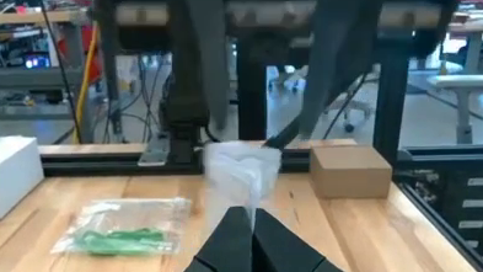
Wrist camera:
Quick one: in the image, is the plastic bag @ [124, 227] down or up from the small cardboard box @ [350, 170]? down
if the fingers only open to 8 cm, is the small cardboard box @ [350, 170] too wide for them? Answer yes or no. yes
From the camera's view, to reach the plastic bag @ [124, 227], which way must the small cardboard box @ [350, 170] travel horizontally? left
